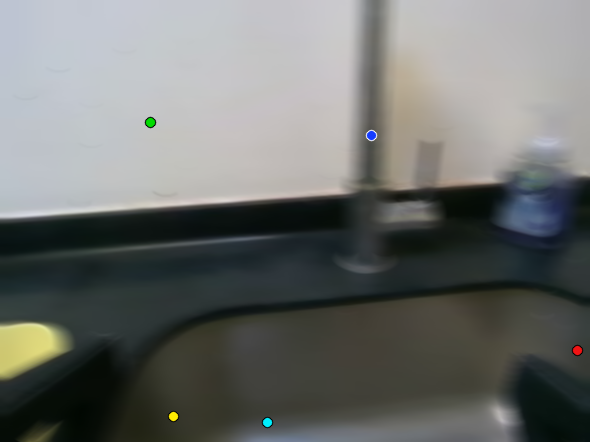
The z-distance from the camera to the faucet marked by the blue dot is 34cm.
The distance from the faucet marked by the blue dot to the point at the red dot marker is 23cm.
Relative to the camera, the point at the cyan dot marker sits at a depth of 28cm.
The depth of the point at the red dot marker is 29cm.
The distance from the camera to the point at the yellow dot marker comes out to 28cm.
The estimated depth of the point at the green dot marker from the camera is 45cm.
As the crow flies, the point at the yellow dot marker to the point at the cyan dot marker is 6cm.
